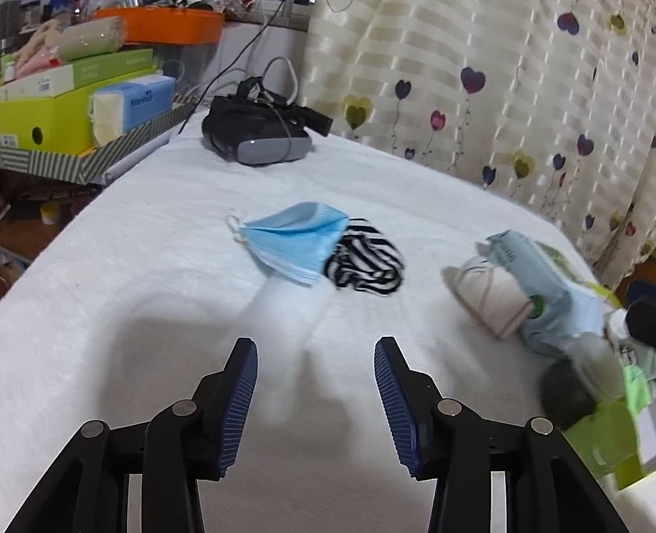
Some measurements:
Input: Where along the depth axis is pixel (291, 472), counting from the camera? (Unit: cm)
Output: 14 centimeters
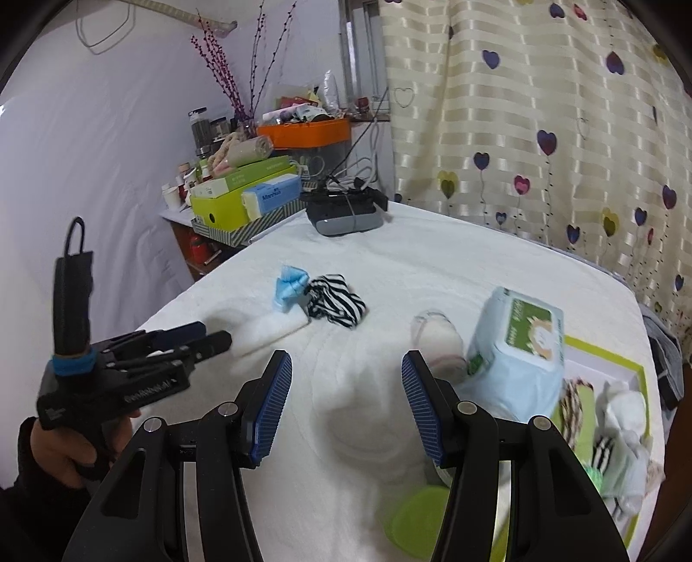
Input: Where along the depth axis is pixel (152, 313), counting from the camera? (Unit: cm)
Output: 101 centimeters
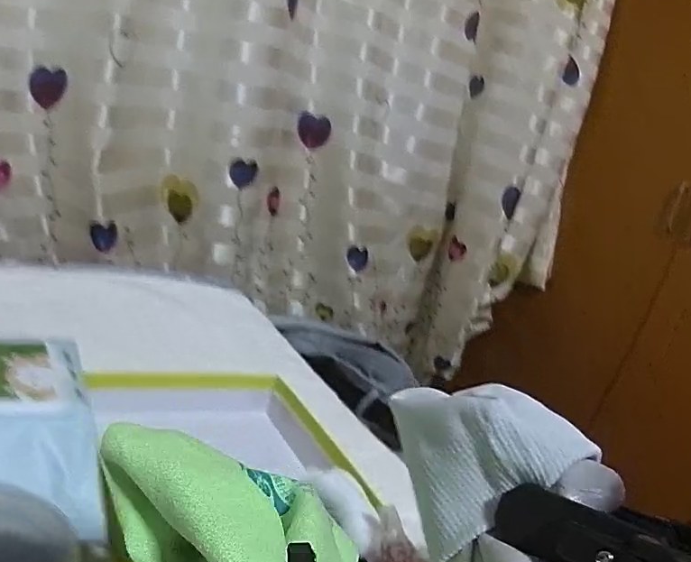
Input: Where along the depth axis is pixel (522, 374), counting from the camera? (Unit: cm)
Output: 108 centimeters
